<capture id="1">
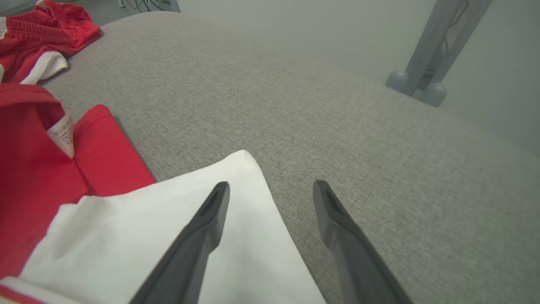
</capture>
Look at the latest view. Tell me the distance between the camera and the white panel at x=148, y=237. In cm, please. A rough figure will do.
12 cm

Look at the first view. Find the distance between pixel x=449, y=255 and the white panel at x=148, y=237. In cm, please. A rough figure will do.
17 cm

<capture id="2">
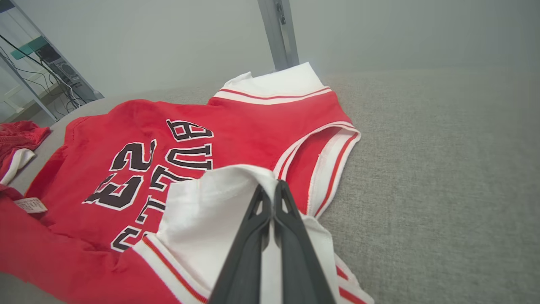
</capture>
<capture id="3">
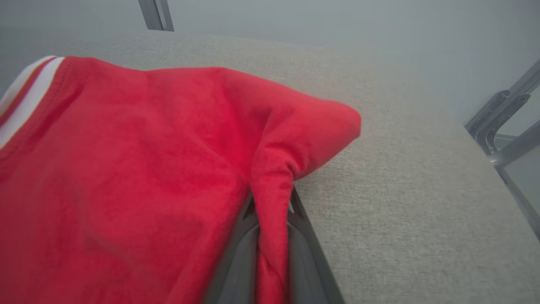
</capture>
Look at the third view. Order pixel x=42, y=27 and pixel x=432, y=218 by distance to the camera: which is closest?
pixel x=432, y=218

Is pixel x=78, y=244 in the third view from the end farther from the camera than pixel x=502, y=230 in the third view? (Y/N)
N

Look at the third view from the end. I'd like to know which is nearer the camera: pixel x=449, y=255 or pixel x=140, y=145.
pixel x=449, y=255

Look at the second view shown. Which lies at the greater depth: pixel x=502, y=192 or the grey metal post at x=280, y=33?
the grey metal post at x=280, y=33

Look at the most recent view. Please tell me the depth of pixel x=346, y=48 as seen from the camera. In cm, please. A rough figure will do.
54 cm

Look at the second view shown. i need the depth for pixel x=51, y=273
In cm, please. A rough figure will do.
15 cm

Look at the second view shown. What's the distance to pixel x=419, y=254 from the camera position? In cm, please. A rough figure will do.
12 cm

